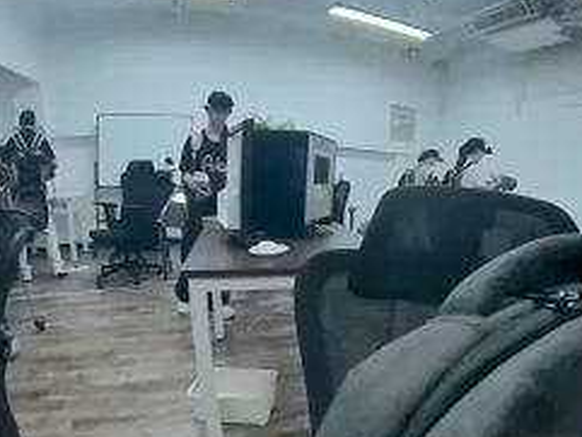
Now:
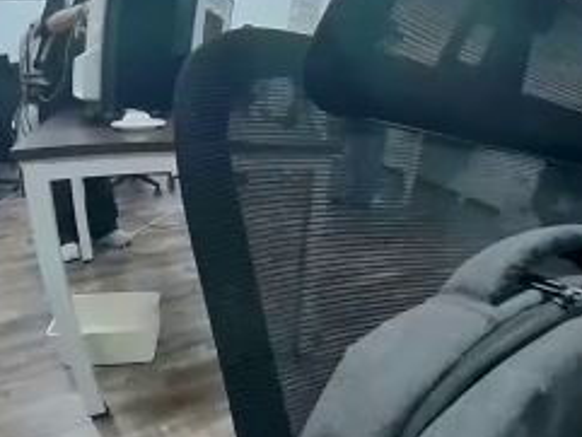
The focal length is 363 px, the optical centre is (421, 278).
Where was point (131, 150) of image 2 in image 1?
[264, 274]
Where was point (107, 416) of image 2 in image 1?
out of view
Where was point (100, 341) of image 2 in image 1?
[227, 404]
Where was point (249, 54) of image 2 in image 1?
[328, 266]
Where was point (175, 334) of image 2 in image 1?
[287, 404]
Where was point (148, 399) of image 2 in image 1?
out of view
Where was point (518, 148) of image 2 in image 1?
hidden
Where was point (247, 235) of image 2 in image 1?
[327, 354]
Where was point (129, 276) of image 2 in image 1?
[253, 356]
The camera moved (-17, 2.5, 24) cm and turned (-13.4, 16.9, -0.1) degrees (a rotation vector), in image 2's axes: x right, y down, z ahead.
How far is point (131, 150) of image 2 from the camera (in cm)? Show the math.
Match in image 1: (264, 274)
Lens distortion: too large to triangulate
Estimated depth ~ 63.5 cm
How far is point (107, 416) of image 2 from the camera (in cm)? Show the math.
Match in image 1: out of view, so can't triangulate
Estimated depth ~ 85.5 cm
